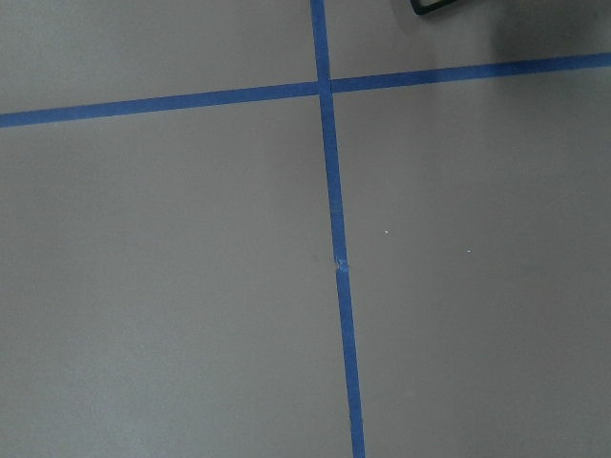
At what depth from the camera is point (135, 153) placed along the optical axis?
1.106 ft

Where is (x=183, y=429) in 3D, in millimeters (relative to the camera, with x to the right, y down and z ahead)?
(-99, 161, 359)

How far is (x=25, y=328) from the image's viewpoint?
0.351 meters

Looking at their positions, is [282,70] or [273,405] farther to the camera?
[273,405]

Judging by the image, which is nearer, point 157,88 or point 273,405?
point 157,88

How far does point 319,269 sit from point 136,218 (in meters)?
0.146

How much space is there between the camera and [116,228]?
0.343m

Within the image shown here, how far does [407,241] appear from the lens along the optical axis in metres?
0.344

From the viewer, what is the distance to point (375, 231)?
0.343m

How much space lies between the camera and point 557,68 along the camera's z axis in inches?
13.00

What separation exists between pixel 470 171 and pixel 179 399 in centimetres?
29.0

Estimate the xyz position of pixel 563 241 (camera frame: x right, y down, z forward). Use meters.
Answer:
(0.200, 0.008, 0.344)

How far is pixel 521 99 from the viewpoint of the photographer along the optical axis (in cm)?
33.3

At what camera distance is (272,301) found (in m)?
0.348

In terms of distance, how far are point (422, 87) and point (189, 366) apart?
282 millimetres

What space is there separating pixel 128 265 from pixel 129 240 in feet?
0.064

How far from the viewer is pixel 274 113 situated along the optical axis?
33.4 centimetres

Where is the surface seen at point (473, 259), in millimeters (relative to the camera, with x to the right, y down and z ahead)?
(130, 21, 345)

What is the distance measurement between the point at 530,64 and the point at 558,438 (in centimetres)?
29.7

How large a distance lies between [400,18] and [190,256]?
23.8cm

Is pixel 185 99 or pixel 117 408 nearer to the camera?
pixel 185 99
